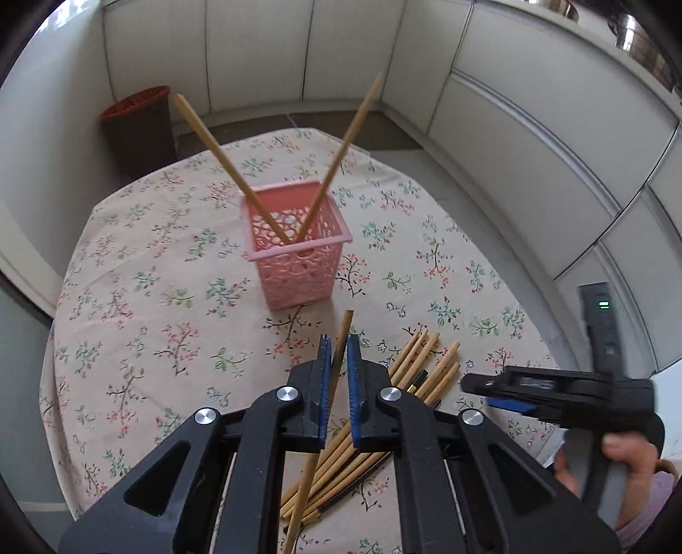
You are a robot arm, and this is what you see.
> What's the distance to point (496, 188) from the camera position? Answer in centimeters.
70.9 cm.
> If I'm looking through this camera, how far away is point (280, 221)? Answer in centimeters.
23.9 cm.
> From the camera, how far is point (285, 487)? Answer in centimeters.
17.0 cm.
